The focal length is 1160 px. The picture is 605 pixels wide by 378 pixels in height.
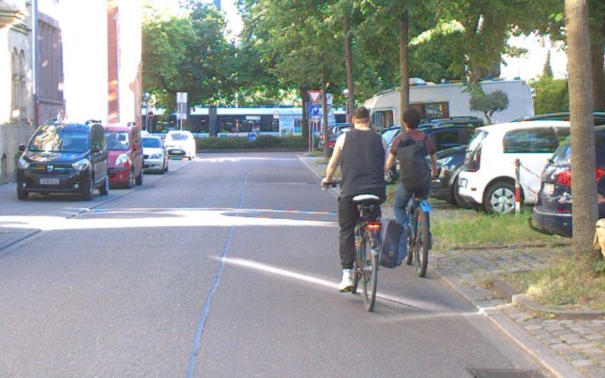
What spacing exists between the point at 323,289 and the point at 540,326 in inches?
105

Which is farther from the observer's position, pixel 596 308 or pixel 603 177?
pixel 603 177

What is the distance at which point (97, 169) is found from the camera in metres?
27.4

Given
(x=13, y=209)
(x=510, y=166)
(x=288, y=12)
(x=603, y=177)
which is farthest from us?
(x=288, y=12)

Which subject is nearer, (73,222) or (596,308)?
(596,308)

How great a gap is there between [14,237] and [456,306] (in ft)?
29.3

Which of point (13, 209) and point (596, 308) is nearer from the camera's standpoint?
point (596, 308)

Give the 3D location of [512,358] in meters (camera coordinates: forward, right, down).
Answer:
(8.25, 1.47, 1.13)

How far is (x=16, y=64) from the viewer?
36.0m

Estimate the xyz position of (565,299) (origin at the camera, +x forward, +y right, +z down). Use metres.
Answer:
(10.07, 2.26, 0.90)

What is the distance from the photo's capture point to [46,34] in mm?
40994

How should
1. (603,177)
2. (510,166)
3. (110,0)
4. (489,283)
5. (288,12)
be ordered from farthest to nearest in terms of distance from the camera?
1. (110,0)
2. (288,12)
3. (510,166)
4. (603,177)
5. (489,283)

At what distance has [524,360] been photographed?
817 centimetres

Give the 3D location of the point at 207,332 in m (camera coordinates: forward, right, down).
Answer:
(9.06, -0.74, 1.05)

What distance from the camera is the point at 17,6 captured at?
102 feet

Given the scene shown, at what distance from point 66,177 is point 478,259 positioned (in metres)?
14.8

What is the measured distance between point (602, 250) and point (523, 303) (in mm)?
913

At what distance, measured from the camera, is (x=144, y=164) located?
3659cm

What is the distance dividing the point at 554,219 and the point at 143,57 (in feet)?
211

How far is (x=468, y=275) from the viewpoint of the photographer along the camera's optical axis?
40.7 ft

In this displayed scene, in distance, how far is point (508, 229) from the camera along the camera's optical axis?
15.7 m

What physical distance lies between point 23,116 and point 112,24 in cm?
2492

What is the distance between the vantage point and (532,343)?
28.6ft
